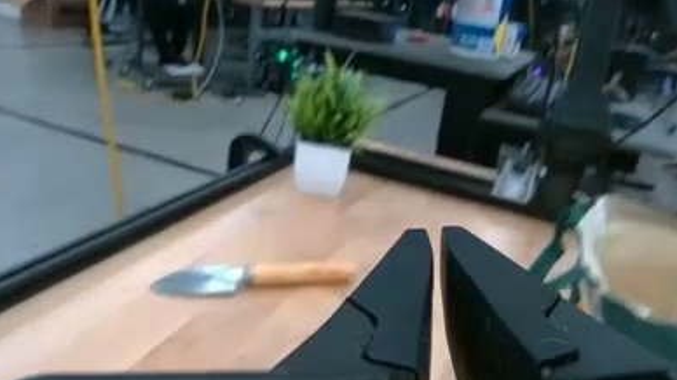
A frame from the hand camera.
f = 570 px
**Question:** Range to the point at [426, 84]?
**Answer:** 112.2 centimeters.

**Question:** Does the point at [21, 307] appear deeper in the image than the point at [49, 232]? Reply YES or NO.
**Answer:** NO.

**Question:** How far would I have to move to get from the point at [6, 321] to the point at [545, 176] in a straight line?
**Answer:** 61.6 centimeters.

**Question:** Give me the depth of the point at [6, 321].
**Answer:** 41.0 centimeters.

